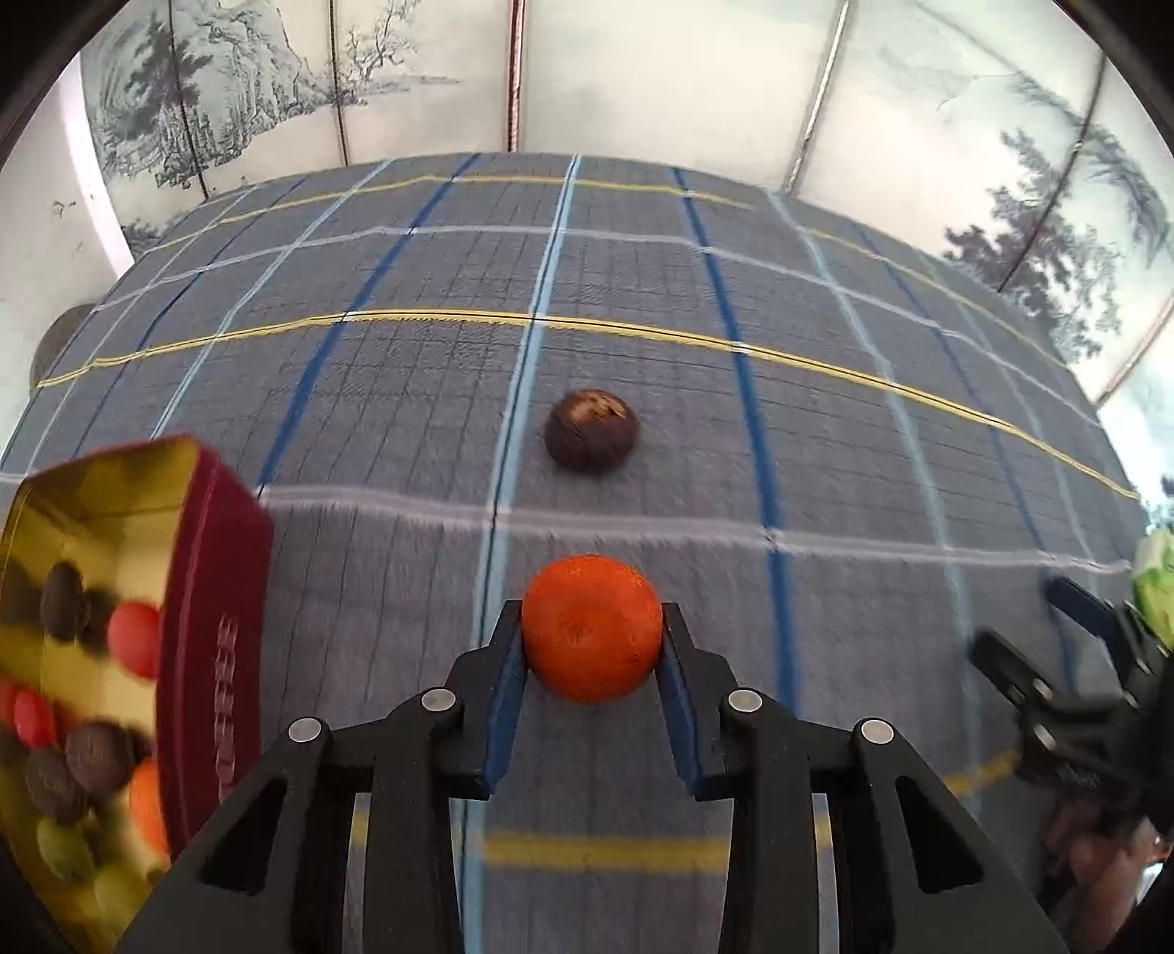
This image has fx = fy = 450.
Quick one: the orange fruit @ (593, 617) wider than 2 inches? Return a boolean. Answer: False
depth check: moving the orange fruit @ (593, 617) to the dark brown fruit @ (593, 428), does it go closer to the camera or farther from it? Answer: farther
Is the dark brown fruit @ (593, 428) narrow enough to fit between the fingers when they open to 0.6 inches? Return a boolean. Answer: False
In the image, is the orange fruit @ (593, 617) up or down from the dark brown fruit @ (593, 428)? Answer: down
